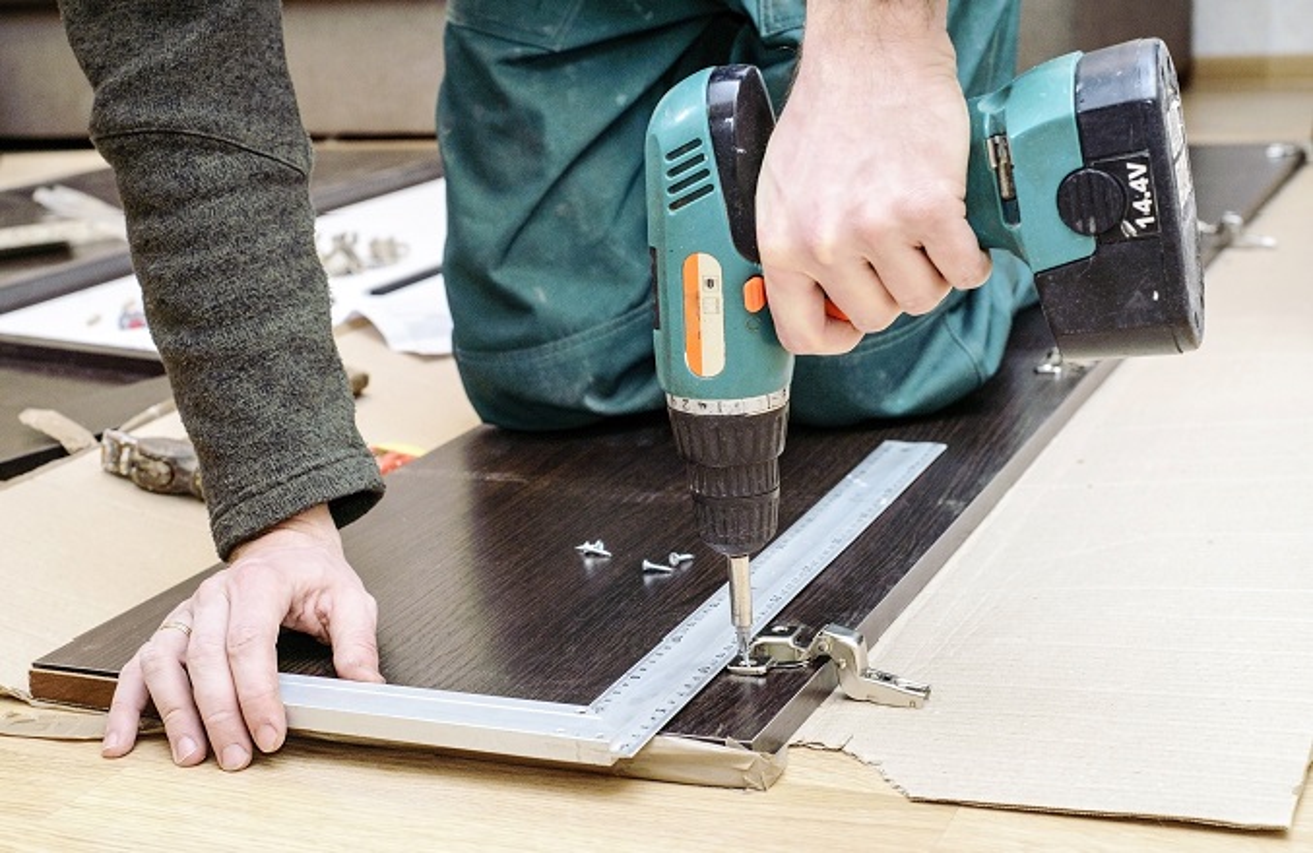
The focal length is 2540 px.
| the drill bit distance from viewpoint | 115.5 centimetres |
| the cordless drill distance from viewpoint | 108.1 centimetres |
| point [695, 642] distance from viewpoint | 119.5 centimetres |
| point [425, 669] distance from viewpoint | 119.6 centimetres |
